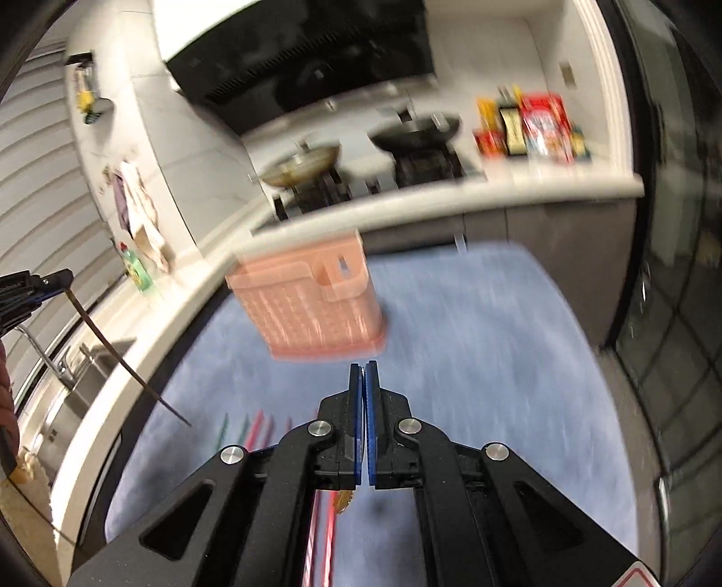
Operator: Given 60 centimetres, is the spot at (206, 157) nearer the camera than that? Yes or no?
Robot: no
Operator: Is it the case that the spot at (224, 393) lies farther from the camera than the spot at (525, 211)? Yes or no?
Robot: no
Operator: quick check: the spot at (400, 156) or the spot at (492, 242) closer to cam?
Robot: the spot at (492, 242)
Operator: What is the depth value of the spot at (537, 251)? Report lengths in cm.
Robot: 68.6 centimetres
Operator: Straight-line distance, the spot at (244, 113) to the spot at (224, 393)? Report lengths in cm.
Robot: 110.9 centimetres
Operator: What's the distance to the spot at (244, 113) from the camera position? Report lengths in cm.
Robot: 89.8 centimetres
